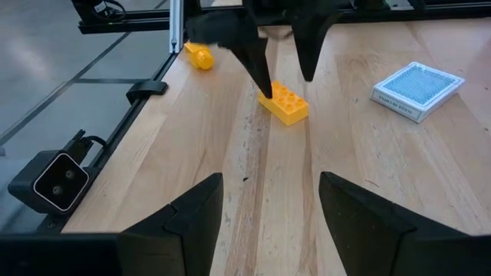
### How big is the sideways gap from the hand to the orange brick at column 287, row 106, and which way (centimetres)?
Right 3.6 cm.

### With 10 cm more along my pointing direction, would I still be short of the orange brick at column 287, row 106? Yes or no?
Yes.

